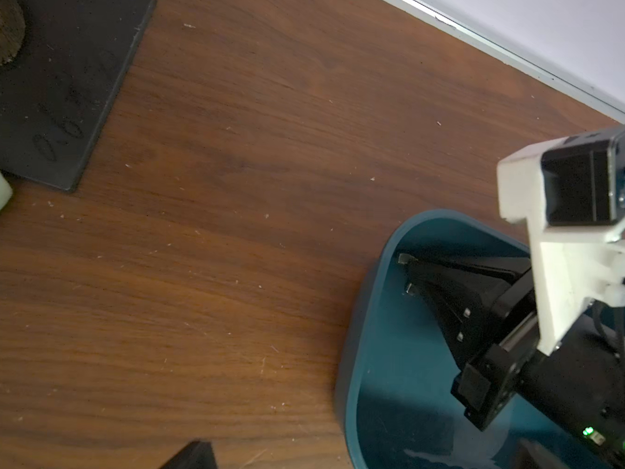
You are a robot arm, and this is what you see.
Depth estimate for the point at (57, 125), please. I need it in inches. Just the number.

8.6

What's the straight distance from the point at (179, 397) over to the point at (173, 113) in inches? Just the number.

6.9

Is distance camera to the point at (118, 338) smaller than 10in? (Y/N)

Y

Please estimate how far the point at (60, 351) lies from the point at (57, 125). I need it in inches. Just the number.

4.9

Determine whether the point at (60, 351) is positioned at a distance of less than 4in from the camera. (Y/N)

N

